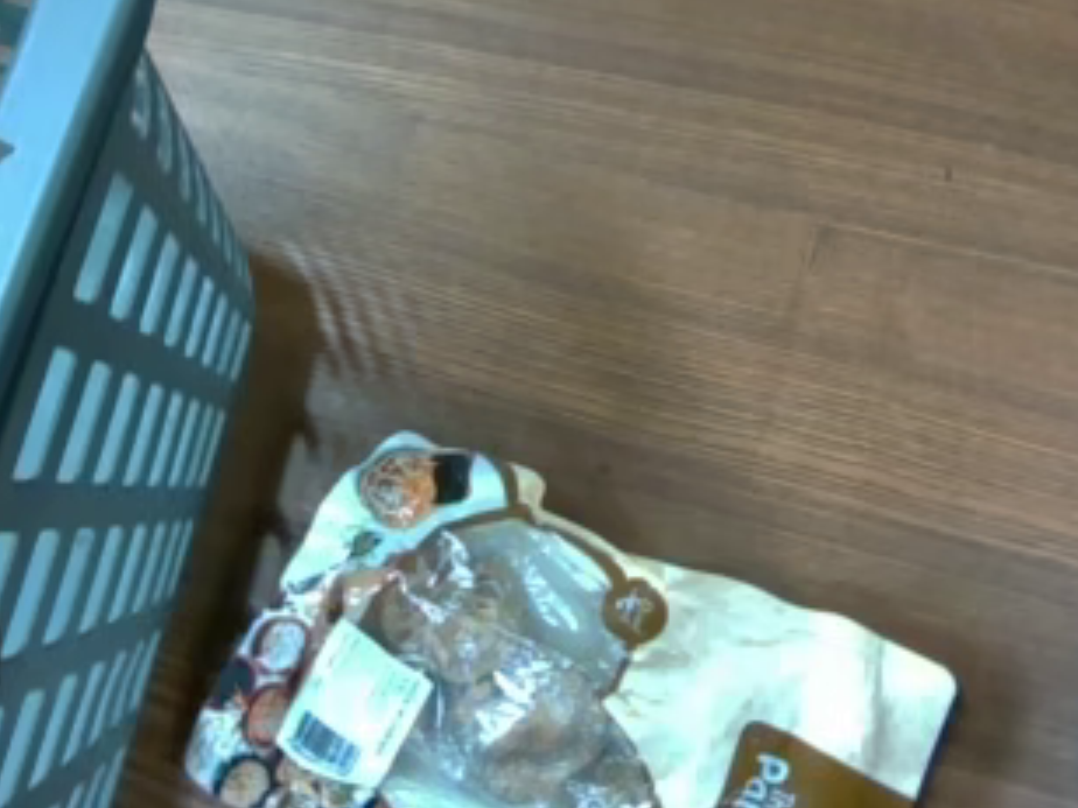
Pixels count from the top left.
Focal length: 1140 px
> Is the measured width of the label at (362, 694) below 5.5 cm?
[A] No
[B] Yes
B
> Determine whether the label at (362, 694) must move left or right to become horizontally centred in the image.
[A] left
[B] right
B
